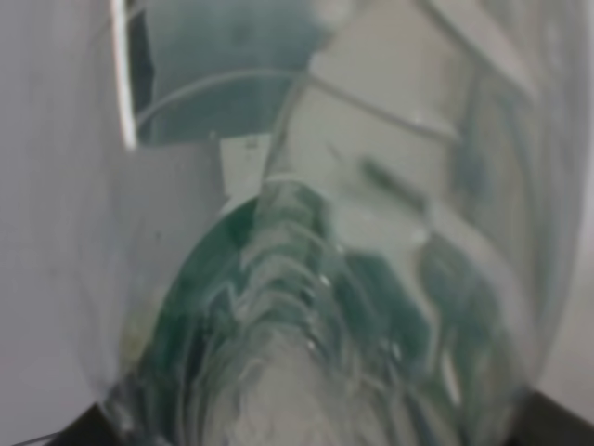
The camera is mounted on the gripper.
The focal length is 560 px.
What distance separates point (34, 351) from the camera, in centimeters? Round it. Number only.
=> 48
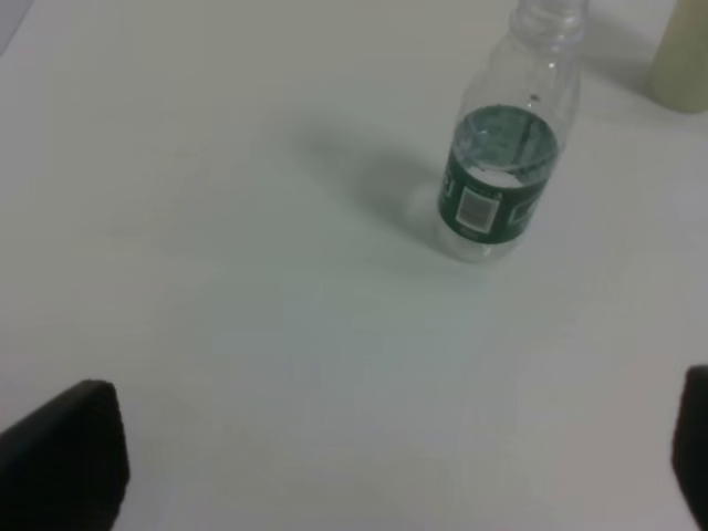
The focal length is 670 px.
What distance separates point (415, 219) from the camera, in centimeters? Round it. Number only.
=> 43
